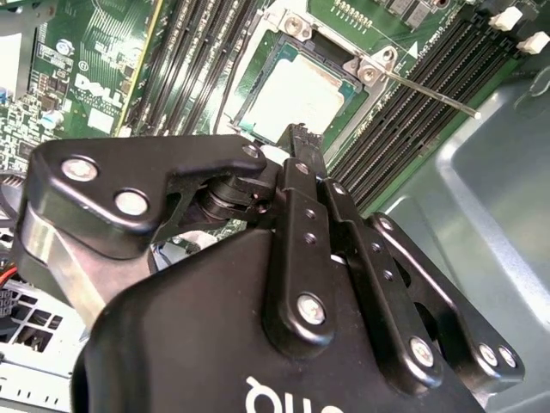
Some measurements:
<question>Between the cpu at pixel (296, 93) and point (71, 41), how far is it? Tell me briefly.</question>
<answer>The distance from point (71, 41) to the cpu at pixel (296, 93) is 123 mm.</answer>
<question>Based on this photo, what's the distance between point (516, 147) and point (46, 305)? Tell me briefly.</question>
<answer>The actual distance between point (516, 147) and point (46, 305) is close to 318 mm.</answer>
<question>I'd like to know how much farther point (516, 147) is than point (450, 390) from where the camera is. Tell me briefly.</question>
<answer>Point (516, 147) sits deeper in the scene than point (450, 390), by 95 mm.</answer>
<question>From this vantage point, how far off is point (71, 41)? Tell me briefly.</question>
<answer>In this image, the depth of point (71, 41) is roughly 179 mm.</answer>
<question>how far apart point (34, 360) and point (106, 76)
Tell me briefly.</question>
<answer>The distance separating point (34, 360) and point (106, 76) is roughly 193 mm.</answer>
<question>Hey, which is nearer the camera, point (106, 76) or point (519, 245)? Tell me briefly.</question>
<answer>Of point (106, 76) and point (519, 245), the lower depth value goes to point (519, 245).</answer>
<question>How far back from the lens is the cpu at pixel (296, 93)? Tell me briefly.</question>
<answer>The z-distance from the camera to the cpu at pixel (296, 93) is 186 mm.</answer>
